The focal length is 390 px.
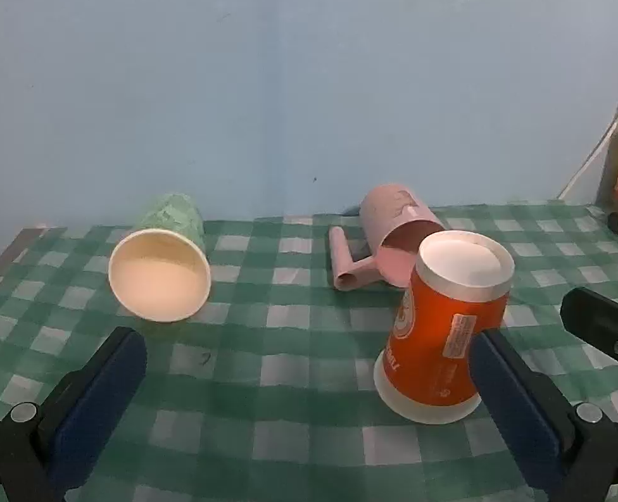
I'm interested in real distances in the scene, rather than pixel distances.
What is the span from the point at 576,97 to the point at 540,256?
24.2 centimetres

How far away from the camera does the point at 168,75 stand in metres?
0.37

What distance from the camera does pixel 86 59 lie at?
1.136ft

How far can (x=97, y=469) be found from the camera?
0.19m

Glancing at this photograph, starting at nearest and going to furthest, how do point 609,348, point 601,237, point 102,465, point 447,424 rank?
point 609,348 < point 102,465 < point 447,424 < point 601,237

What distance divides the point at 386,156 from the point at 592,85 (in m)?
0.34

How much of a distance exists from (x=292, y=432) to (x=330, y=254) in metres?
0.21

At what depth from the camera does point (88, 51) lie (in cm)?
34.2

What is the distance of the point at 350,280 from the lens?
35.4 centimetres

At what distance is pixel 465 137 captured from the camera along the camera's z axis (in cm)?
44.4

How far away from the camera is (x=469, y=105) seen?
421 millimetres

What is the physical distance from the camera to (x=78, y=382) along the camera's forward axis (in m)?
0.08

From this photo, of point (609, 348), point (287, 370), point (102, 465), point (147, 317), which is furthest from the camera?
point (147, 317)

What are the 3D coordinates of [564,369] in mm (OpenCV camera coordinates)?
(209, 102, 260)

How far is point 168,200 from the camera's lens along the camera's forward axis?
1.196ft

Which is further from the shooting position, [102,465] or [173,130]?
[173,130]

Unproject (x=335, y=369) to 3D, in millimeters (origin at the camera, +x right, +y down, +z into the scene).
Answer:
(20, 88, 278)

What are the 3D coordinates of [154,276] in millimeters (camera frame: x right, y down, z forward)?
(-135, 24, 323)

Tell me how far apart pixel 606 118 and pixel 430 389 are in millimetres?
517

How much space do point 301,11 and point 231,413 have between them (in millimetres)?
375

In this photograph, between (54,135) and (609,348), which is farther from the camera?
(54,135)

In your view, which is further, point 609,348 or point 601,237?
point 601,237

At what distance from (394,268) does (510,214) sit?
0.23 metres
